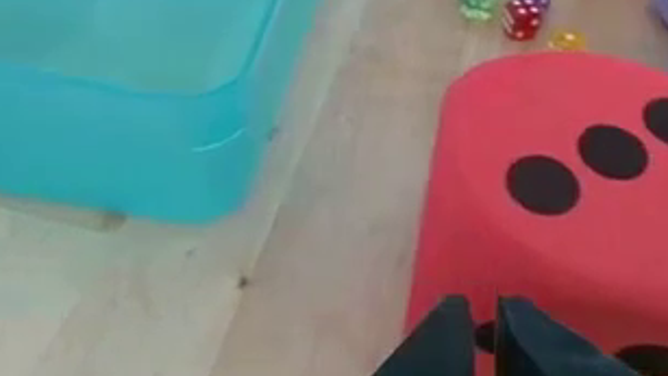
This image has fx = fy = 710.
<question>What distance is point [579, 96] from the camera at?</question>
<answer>17.3 cm</answer>
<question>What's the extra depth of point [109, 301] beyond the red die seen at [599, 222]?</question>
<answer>7.8 cm</answer>
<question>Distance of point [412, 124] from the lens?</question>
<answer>27.7 cm</answer>
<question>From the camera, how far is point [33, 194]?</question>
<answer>24.8 cm</answer>
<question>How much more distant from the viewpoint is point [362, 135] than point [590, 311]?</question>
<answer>12.8 cm</answer>
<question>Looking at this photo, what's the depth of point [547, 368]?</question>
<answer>7.8 cm</answer>
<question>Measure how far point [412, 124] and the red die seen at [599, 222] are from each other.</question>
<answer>13.4 cm</answer>
